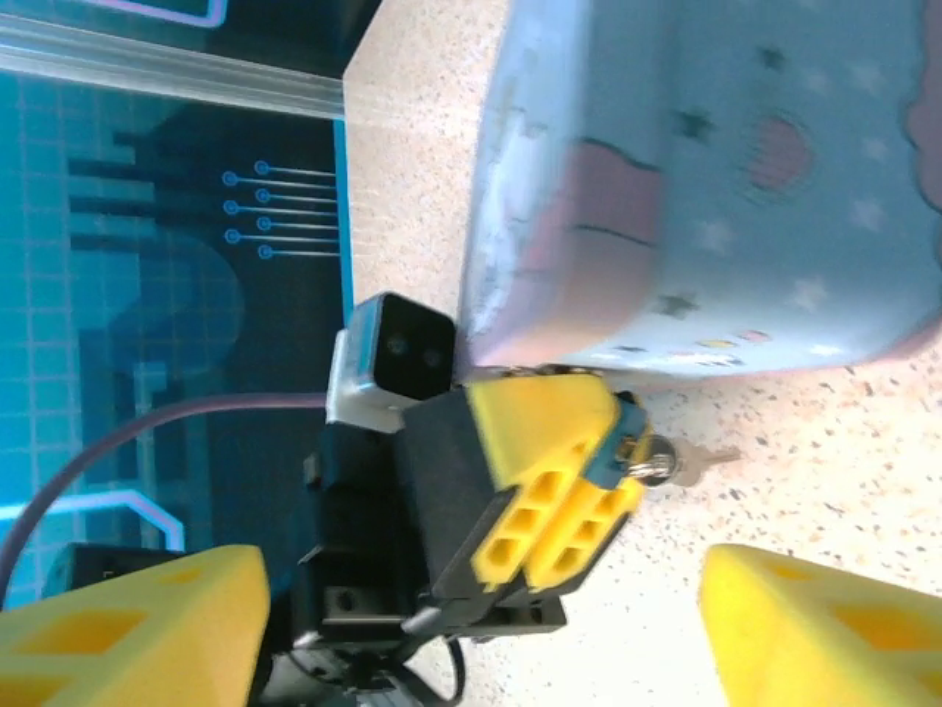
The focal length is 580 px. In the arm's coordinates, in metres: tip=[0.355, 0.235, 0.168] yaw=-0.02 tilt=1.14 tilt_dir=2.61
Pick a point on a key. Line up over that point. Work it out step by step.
Key: at (666, 464)
Spot straight below the gripper: right of the image
Error right in the image ≈ -0.037 m
Error up in the image ≈ 0.004 m
Image right, in the arm's axes = (cos(yaw), sin(yaw)) = (cos(-0.02), sin(-0.02)) = (1.000, -0.020)
Image up, in the arm's axes = (-sin(yaw), cos(yaw)) = (0.020, 1.000)
Move = error right × image right + error up × image up = -0.037 × (1.000, -0.020) + 0.004 × (0.020, 1.000) = (-0.037, 0.005) m
Target = tip + move = (0.355, 0.235) + (-0.037, 0.005) = (0.318, 0.240) m
Length of the move = √((-0.037)² + 0.005²) = 0.037 m
Already lined up (within 0.02 m)? 0.037 ≥ 0.02, so no
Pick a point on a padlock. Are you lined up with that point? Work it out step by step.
Padlock: at (633, 427)
Spot straight below the gripper: right of the image
Error right in the image ≈ -0.039 m
Error up in the image ≈ 0.015 m
Image right, in the arm's axes = (cos(yaw), sin(yaw)) = (cos(-0.02), sin(-0.02)) = (1.000, -0.020)
Image up, in the arm's axes = (-sin(yaw), cos(yaw)) = (0.020, 1.000)
Move = error right × image right + error up × image up = -0.039 × (1.000, -0.020) + 0.015 × (0.020, 1.000) = (-0.039, 0.016) m
Target = tip + move = (0.355, 0.235) + (-0.039, 0.016) = (0.316, 0.251) m
Length of the move = √((-0.039)² + 0.016²) = 0.042 m
Lined up (within 0.02 m)? 0.042 ≥ 0.02, so no
